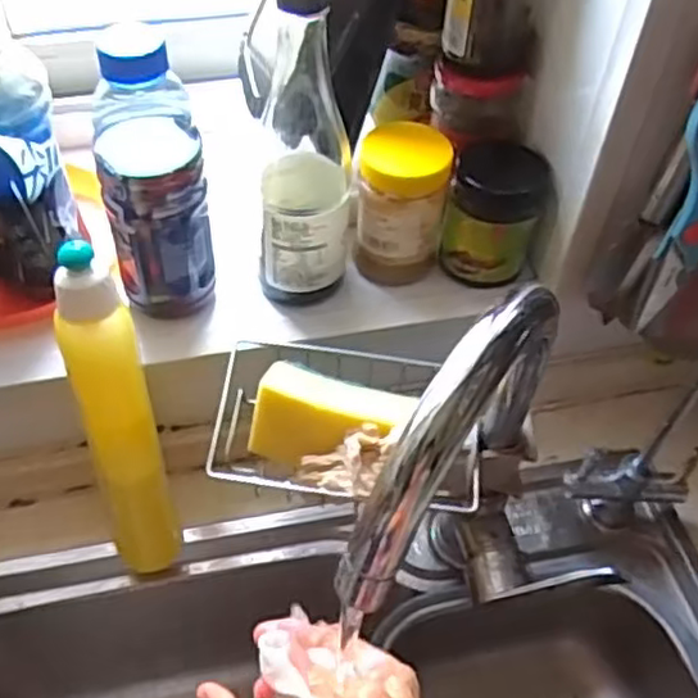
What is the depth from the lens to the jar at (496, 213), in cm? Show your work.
Opposite edges: (511, 141), (480, 287)
Real span parallel to the image plane ≈ 11.4 cm
Span in pixels = sqrt((511 - 480)^2 + (287 - 141)^2) = 149 px
Focal length ≈ 790 px
Depth = focal length * real span / span in pixels = 790 * 11.4 / 149 = 60.4 cm
